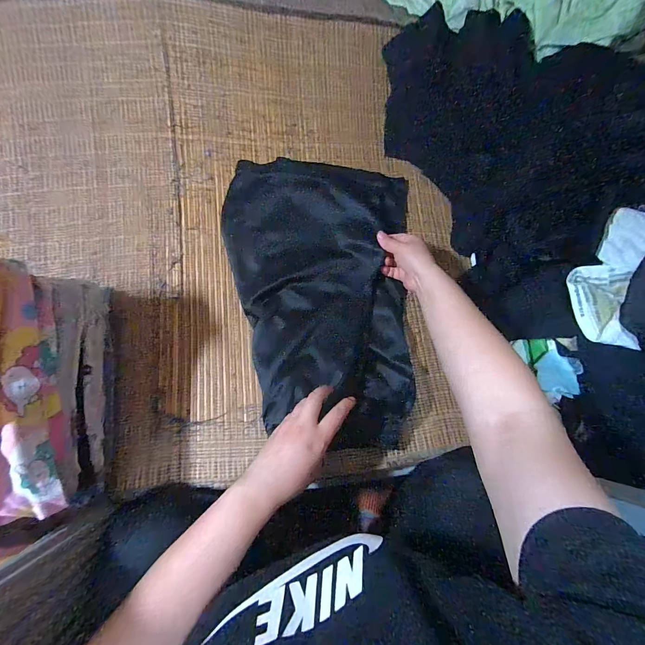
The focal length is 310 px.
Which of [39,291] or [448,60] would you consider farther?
[448,60]

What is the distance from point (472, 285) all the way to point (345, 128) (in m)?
0.35

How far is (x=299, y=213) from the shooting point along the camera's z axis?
20.14 inches

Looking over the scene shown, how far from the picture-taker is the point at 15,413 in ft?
0.91

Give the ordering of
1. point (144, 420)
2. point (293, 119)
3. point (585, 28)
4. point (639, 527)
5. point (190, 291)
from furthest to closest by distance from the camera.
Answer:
point (585, 28) → point (293, 119) → point (190, 291) → point (144, 420) → point (639, 527)

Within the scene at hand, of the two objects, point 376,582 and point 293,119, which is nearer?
point 376,582

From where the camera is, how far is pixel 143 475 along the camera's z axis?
39.5cm

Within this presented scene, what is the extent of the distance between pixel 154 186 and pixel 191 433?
380 millimetres

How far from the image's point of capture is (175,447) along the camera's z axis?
0.41 meters

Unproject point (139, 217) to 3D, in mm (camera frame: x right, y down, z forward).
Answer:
(-283, -161, 484)

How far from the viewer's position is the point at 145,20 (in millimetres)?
488

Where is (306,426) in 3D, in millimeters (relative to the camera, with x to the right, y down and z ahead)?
(-18, 120, 361)

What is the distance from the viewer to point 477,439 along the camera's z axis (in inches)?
12.32

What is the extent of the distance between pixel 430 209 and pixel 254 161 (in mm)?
318

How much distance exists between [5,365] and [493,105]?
746 millimetres

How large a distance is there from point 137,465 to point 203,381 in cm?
12.8

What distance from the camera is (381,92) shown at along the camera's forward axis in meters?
0.56

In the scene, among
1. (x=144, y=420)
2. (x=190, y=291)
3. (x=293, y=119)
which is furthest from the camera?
(x=293, y=119)

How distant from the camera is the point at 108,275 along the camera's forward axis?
459mm

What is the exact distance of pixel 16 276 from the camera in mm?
306

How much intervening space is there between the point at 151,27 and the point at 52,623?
2.433 feet

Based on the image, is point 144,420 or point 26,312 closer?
point 26,312

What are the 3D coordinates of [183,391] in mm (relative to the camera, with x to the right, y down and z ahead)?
(-195, 97, 440)
